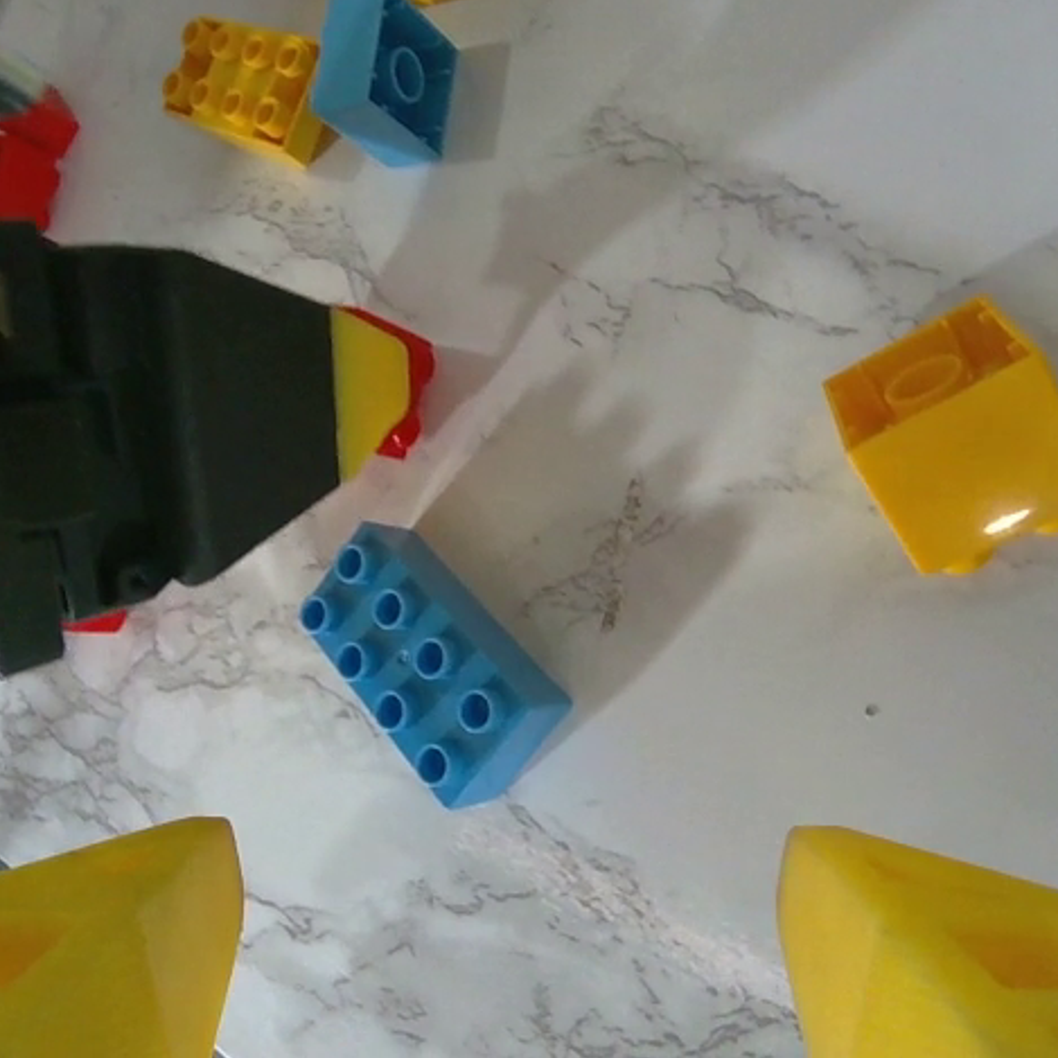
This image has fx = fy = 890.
**Question:** Of the small blue lego near (386, 66) and the yellow lego near (968, 450), how many sit further right in the photo than the yellow lego near (968, 450): none or one?
**Answer:** none

**Question:** Considering only the small blue lego near (386, 66) and the yellow lego near (968, 450), is the yellow lego near (968, 450) in the foreground or the background?
**Answer:** the foreground

**Question:** Does nudging the long blue lego near (452, 689) on its left side, as the camera sees it, move it closer or farther, relative to the yellow lego near (968, 450)?
**Answer:** closer

**Question:** Is it correct to say that the yellow lego near (968, 450) sits nearer to the camera than the small blue lego near (386, 66)?
**Answer:** yes

**Question:** If you crop this photo from the top edge downward, is the long blue lego near (452, 689) the last of the two to be cut away, compared with the small blue lego near (386, 66)?
**Answer:** yes

